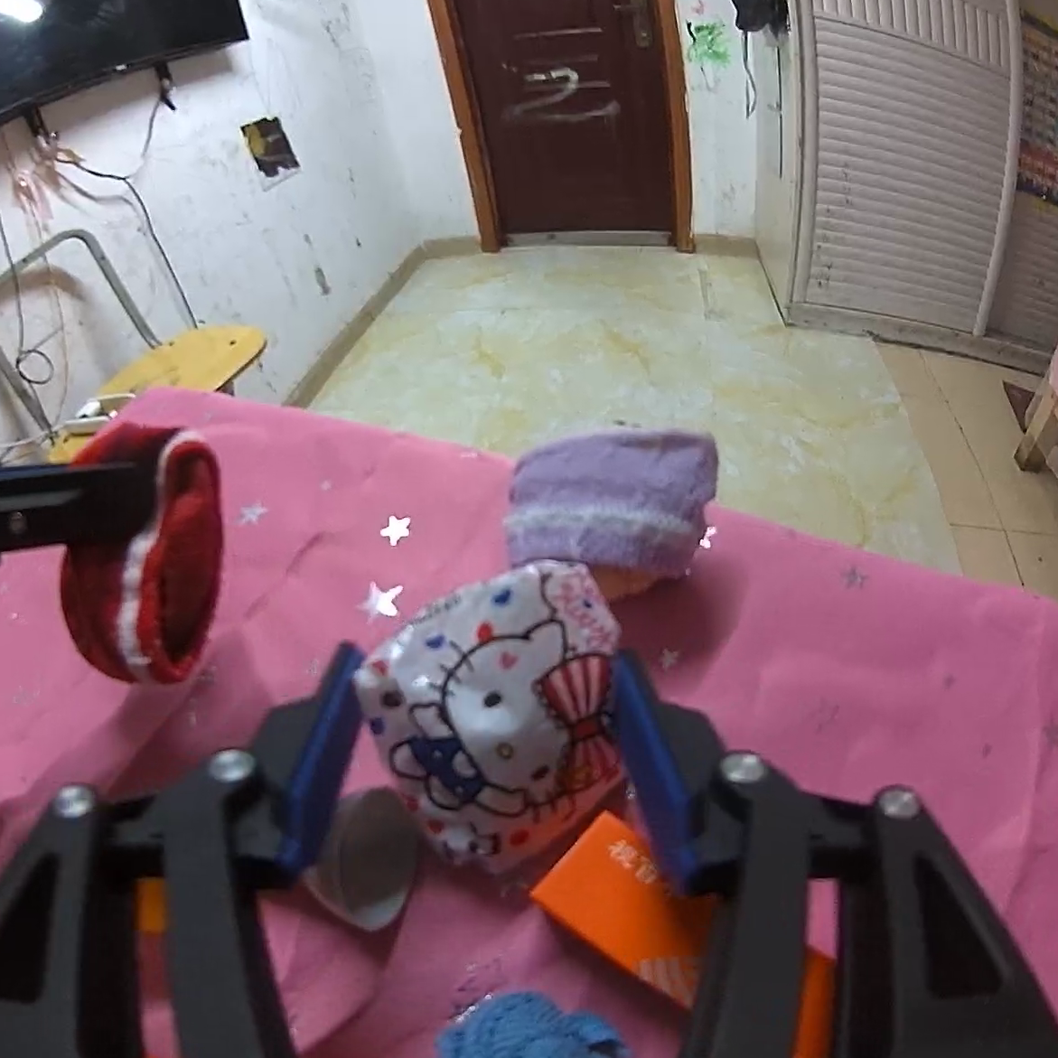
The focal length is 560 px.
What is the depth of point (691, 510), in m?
0.135
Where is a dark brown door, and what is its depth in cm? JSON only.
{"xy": [567, 96], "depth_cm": 165.2}
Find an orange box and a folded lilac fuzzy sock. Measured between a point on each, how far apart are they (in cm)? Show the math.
Orange box: pixel (622, 900), depth ~ 8.6 cm
Folded lilac fuzzy sock: pixel (613, 502), depth ~ 13.8 cm
Offset across the image ~ 7.7 cm
Depth offset = 13.8 - 8.6 = 5.2 cm
Total distance = sqrt(offset across the image**2 + depth offset**2) = sqrt(7.7**2 + 5.2**2) = 9.3 cm
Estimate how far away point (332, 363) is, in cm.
176.6
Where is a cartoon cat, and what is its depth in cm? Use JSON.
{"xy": [495, 719], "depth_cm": 10.2}
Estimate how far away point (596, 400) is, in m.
1.422
